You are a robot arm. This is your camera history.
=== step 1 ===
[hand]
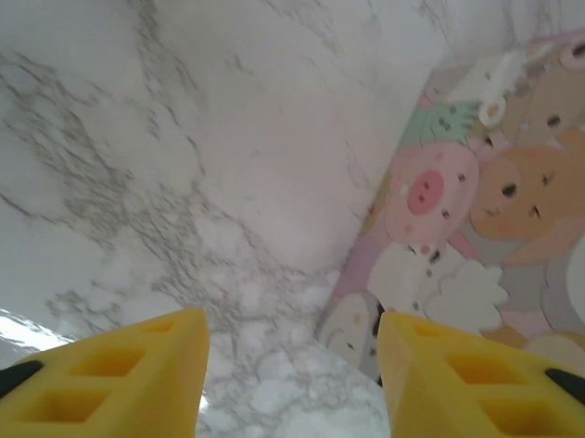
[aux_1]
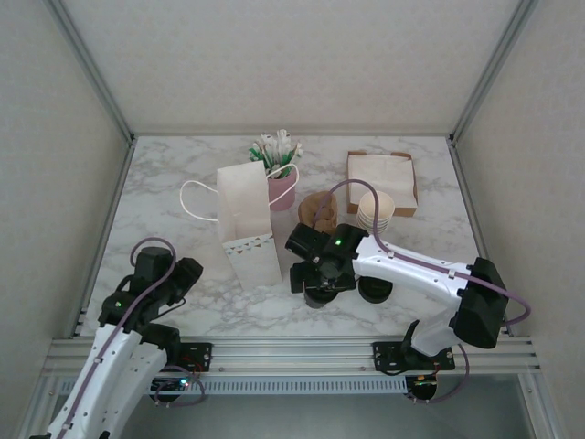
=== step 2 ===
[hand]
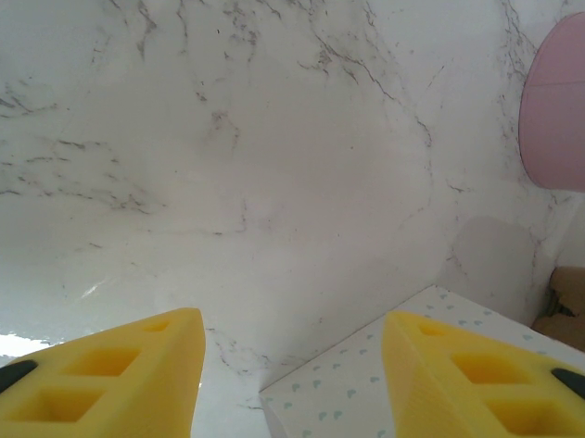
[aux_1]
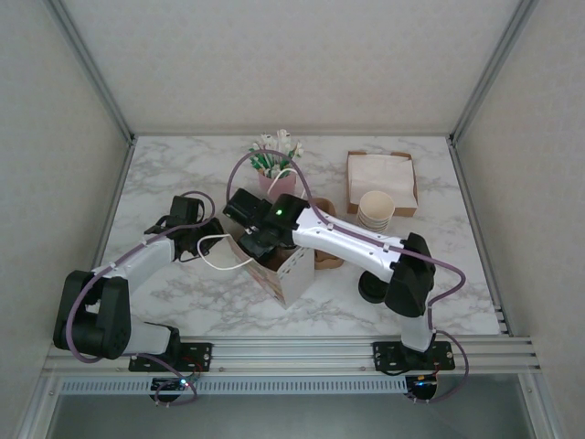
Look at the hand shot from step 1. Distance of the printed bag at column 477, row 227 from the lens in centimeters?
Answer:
18.1 cm from the camera.
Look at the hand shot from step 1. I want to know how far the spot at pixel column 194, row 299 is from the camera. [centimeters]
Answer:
Around 18.4 cm.
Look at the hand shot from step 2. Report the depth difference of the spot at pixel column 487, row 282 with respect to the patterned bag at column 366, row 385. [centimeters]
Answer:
I'd say 7.9 cm.
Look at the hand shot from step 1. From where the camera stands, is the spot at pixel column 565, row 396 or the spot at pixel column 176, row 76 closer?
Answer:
The spot at pixel column 565, row 396, I think.
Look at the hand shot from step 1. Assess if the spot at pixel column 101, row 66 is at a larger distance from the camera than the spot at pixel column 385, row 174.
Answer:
No
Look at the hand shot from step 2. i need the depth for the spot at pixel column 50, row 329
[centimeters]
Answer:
Roughly 11.0 cm from the viewpoint.
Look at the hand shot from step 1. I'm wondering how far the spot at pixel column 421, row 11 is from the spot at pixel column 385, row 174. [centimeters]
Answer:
It comes to 11.2 cm.
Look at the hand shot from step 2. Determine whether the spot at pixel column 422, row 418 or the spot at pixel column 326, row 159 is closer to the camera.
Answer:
Closer: the spot at pixel column 422, row 418
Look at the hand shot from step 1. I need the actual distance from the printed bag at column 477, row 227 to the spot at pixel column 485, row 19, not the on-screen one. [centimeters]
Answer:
About 20.1 cm apart.
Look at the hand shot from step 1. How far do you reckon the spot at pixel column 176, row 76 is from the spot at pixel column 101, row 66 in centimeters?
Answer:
Approximately 3.1 cm.
